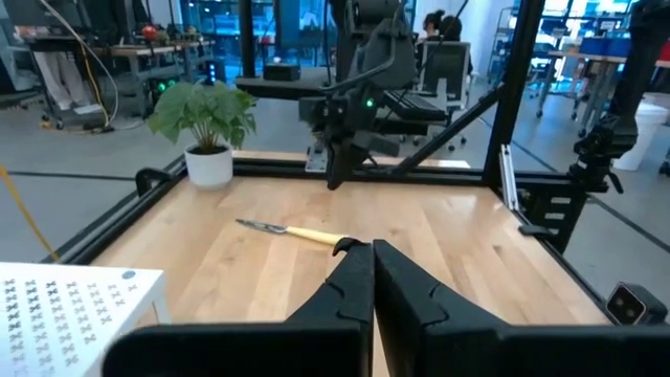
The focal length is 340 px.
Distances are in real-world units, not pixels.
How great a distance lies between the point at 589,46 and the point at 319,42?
4157 mm

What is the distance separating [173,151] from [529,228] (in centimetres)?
351.3

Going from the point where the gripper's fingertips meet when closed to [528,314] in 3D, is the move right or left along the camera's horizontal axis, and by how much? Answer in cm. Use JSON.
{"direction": "right", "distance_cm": 23.8}

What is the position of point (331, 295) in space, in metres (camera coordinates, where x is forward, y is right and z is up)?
(0.069, -0.001, -0.021)

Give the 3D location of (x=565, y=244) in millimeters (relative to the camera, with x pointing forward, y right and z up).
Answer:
(839, 570, -132)

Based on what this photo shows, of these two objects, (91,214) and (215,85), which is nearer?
(215,85)

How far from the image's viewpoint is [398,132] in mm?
1171

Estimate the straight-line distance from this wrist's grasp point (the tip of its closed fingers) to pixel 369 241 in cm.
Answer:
47.6

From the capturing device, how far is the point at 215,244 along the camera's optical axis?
0.552m

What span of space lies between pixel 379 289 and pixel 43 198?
3.218 meters

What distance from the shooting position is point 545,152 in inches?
135.53

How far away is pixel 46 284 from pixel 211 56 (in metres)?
5.375

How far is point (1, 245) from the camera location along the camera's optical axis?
1.928 m

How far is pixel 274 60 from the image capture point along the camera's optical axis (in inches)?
48.50

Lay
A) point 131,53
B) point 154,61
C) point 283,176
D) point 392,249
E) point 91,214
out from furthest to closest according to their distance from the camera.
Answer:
point 154,61, point 131,53, point 91,214, point 283,176, point 392,249

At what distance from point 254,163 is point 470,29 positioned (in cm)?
480.0

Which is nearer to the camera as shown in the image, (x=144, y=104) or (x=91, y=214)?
(x=91, y=214)

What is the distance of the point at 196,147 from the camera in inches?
28.31

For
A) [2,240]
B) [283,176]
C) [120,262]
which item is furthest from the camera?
[2,240]

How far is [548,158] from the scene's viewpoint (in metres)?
3.281

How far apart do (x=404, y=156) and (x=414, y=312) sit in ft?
3.253

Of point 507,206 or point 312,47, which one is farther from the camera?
point 312,47

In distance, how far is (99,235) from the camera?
532mm

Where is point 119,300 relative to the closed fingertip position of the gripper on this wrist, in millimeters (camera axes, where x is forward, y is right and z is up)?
(140, -172, -61)

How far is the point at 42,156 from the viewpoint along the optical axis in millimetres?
3178

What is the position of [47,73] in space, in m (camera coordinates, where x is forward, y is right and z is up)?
(3.784, -3.273, 1.331)

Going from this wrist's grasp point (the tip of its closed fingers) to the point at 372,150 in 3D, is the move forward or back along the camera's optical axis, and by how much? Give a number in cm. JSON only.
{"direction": "forward", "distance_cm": 32.1}
